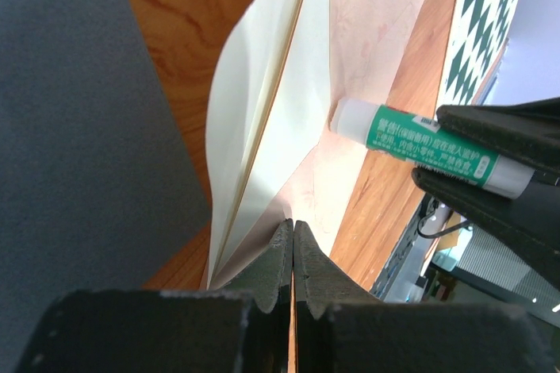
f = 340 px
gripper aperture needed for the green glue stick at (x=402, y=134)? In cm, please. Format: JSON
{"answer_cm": 1.6}
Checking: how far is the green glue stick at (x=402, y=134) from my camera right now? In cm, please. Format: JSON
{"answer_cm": 13.1}
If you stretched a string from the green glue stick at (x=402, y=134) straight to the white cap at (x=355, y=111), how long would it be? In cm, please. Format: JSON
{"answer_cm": 2.1}
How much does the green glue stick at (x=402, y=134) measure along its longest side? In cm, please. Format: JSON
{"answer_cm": 7.6}
